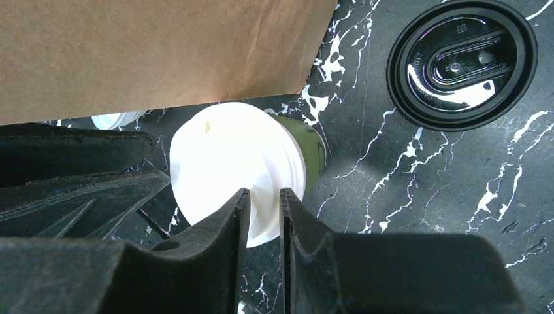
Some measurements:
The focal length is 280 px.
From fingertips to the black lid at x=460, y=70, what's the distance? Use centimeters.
About 15 cm

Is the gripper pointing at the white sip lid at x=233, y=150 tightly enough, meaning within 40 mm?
Yep

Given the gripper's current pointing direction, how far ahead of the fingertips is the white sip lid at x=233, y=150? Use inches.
About 1 in

